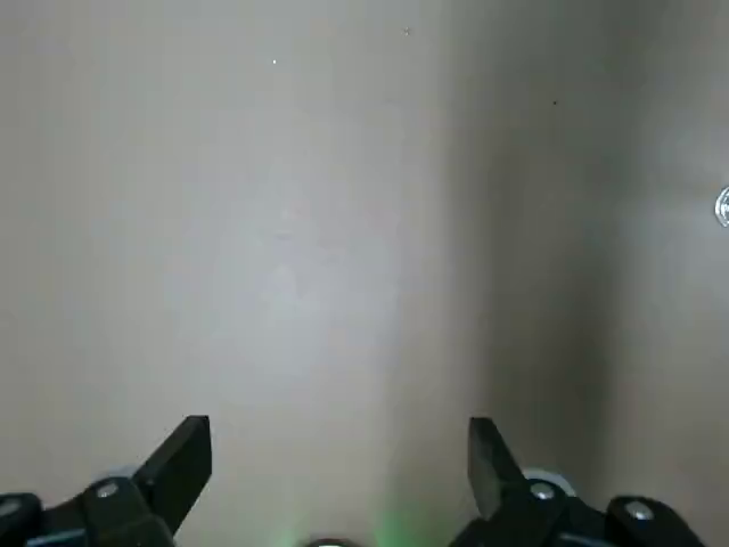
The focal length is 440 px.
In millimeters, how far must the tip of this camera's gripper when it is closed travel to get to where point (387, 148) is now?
438

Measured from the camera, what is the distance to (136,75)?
0.529 meters

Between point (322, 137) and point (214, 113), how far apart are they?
0.135 meters

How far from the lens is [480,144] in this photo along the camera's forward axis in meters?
0.533

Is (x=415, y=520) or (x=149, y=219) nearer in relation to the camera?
(x=149, y=219)

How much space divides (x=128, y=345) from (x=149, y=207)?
0.200m

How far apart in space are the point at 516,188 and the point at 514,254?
0.083m

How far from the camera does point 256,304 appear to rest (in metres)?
0.595

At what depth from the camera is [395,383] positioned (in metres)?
0.616

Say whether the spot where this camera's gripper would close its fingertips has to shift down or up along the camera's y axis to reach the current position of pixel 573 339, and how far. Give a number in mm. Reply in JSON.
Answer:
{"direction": "down", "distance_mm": 29}

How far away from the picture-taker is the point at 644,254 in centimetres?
55.7

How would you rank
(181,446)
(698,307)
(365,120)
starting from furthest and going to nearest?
(698,307) → (365,120) → (181,446)

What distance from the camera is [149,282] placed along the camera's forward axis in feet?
1.947

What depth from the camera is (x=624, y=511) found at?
0.294ft

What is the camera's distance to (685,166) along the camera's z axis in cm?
52.9

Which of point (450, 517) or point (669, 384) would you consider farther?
point (450, 517)

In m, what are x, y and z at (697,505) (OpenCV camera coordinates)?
(0.486, 0.331, 0.644)

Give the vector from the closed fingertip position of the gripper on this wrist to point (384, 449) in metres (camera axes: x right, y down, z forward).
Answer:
(0.034, 0.197, 0.487)

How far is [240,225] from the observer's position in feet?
1.868

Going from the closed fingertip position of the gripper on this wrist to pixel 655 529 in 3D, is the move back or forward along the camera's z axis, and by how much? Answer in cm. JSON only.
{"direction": "back", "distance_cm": 7.1}

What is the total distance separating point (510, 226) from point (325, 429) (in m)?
0.381

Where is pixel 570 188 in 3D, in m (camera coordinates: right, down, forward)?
(0.251, -0.112, 0.541)

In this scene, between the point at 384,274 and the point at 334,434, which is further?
the point at 334,434

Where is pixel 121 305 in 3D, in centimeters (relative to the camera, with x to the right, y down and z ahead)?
(-33.7, 3.6, 60.4)

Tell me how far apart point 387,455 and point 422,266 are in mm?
286

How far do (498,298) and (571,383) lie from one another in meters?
0.163

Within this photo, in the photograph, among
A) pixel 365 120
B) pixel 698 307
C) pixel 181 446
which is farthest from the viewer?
pixel 698 307
